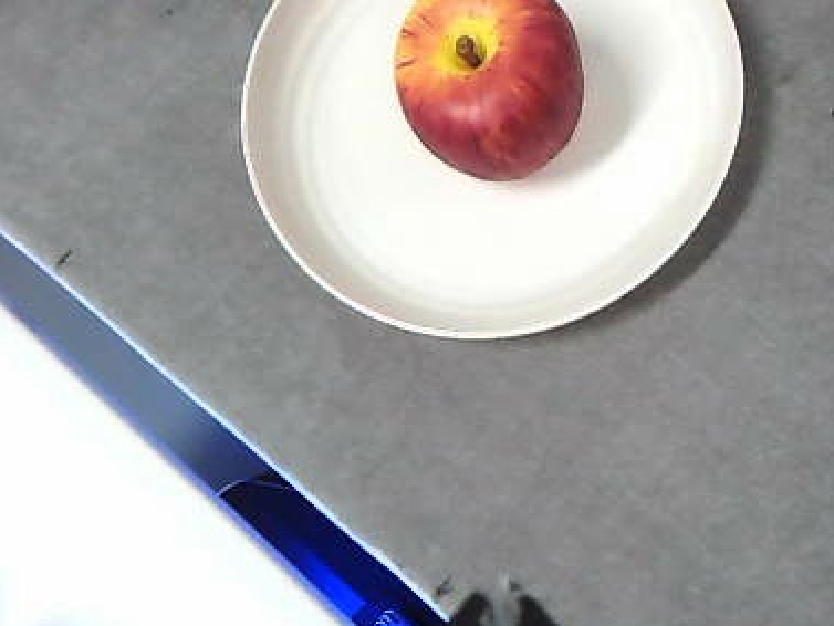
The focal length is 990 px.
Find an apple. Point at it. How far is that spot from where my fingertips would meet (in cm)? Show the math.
Where the fingertips would meet: at (510, 614), depth ≈ 13.4 cm
Apple: at (485, 47), depth ≈ 36.0 cm
Ahead = object depth − fingertip depth = 36.0 − 13.4 = 22.6 cm
Right of the fingertips ≈ -0.9 cm
Down from the fingertips ≈ -16.1 cm
Distance = √(ahead² + right² + down²) = √(22.6² + (-0.9)² + (-16.1)²) = 27.8 cm
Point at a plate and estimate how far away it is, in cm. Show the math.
Position in the image: (445, 253)
Opposite edges: (242, 116), (739, 116)
Apparent size = 739 − 242 = 497 px
Real size ≈ 20.2 cm
Distance from the camera = focal length × real size ÷ apparent size = 990 × 20.2 ÷ 497 = 40.2 cm
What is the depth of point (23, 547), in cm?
40.8
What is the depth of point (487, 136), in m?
0.36
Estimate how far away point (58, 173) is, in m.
0.44
